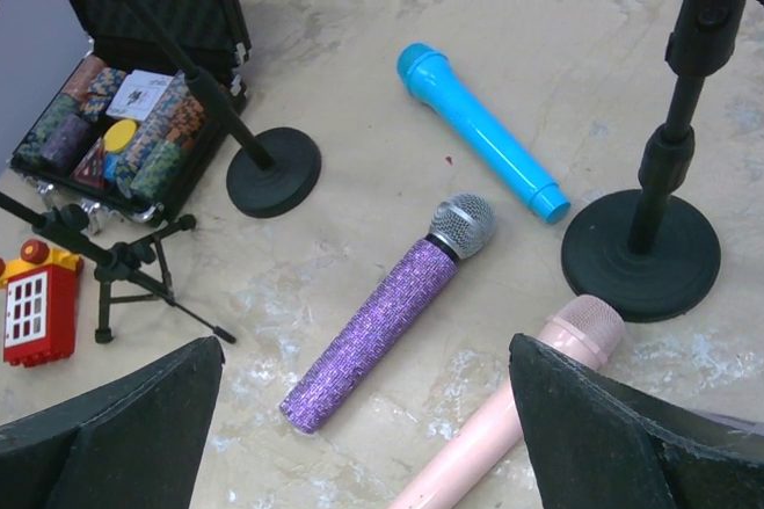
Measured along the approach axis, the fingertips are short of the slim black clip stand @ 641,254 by 19 centimetres.
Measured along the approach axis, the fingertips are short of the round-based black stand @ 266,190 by 35 centimetres.
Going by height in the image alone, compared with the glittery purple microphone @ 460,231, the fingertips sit lower.
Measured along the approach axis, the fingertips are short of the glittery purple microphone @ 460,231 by 23 centimetres.
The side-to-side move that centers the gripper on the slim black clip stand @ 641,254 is 21 centimetres to the right.
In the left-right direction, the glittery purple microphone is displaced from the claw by 8 centimetres to the right.
